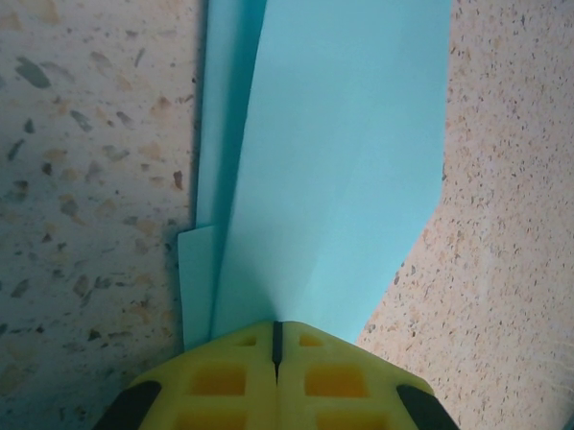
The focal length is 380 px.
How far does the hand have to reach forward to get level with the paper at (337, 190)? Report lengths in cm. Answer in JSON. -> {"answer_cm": 2.3}
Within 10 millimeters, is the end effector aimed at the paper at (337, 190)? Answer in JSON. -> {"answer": false}
